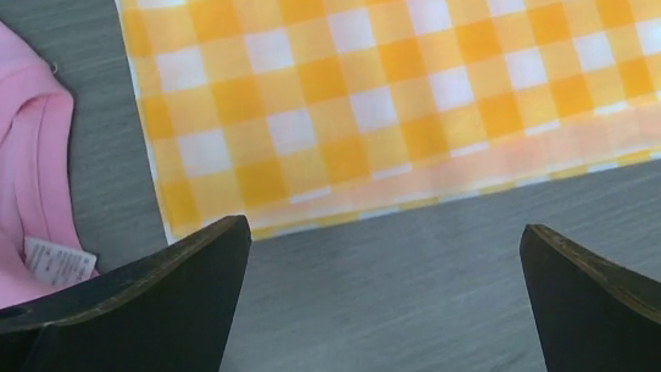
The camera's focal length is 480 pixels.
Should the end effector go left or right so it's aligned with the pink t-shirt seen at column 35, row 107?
My answer: left.
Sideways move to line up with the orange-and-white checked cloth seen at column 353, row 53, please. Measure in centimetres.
Probably 2.2 cm left.
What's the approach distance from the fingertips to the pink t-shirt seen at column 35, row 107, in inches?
4.6 in ahead.
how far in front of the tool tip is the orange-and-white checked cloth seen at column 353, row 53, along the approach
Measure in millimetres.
About 168 mm.
